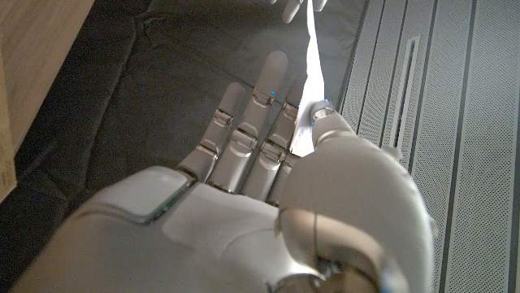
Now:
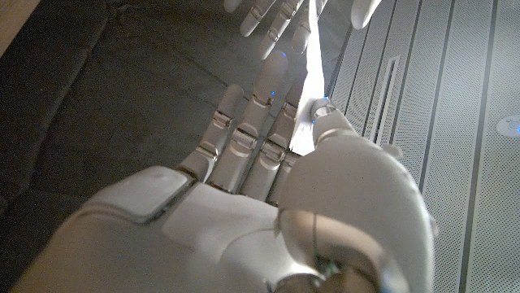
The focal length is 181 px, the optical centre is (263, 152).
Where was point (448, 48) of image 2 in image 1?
[477, 19]
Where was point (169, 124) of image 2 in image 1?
[194, 124]
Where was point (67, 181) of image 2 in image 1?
[113, 180]
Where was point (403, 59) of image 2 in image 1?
[424, 39]
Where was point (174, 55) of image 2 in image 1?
[195, 59]
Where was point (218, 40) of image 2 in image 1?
[233, 40]
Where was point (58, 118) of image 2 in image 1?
[102, 125]
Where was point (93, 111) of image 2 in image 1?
[130, 117]
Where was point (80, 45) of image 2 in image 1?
[116, 60]
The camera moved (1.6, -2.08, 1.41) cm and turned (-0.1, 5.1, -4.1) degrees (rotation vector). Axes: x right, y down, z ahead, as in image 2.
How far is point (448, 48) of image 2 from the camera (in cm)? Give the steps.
Match in image 1: (477, 19)
Lens distortion: small, but non-square pixels can throw off triangulation
Depth by eye ≈ 137.9 cm
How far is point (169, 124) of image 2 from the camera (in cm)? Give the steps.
Match in image 1: (194, 124)
Lens distortion: small
With the camera's turn undone = (194, 124) rotated by (0.1, -5.1, 4.1) degrees = (177, 117)
Shift in x = 177 − 169 = 8 px, too small to triangulate
Depth by eye ≈ 48.1 cm
